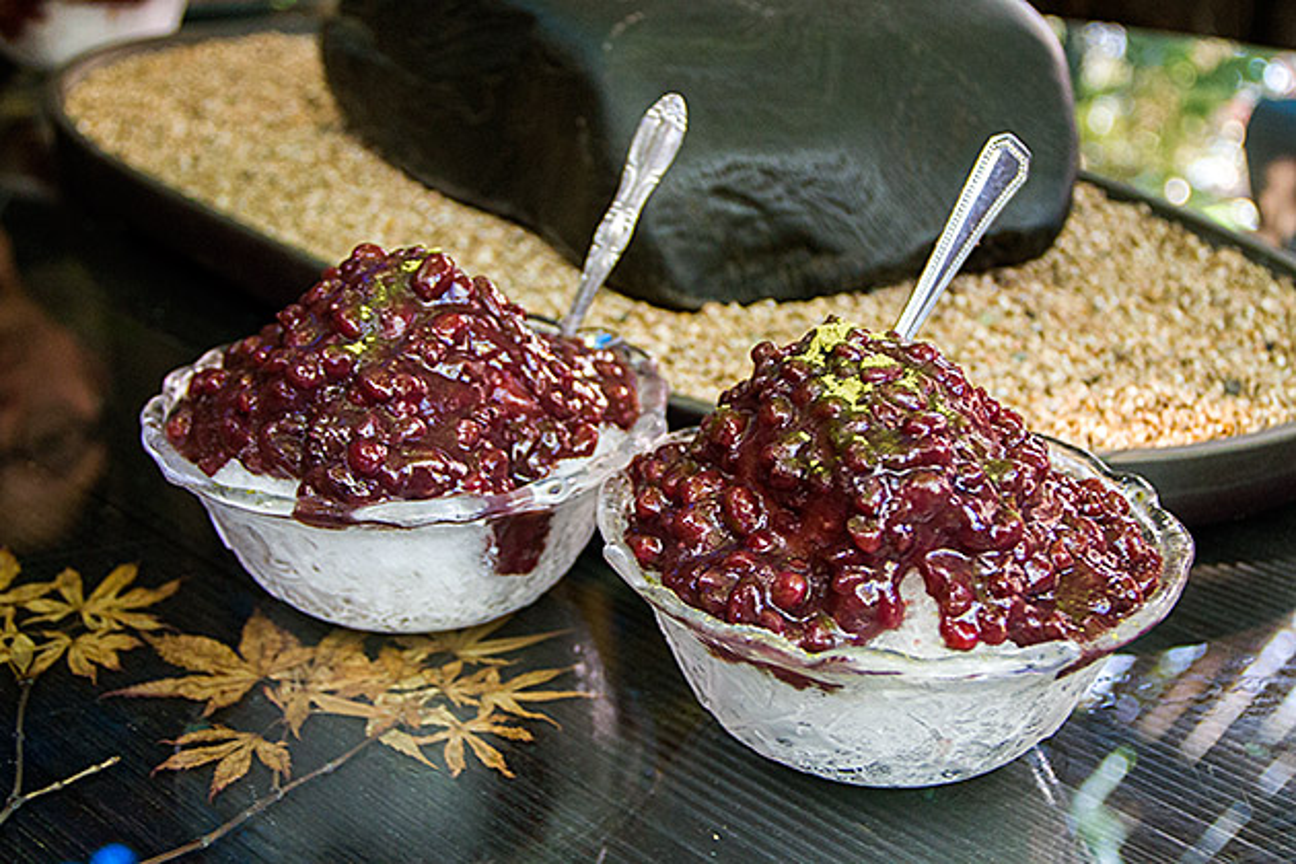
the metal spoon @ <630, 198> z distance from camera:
56.5 cm
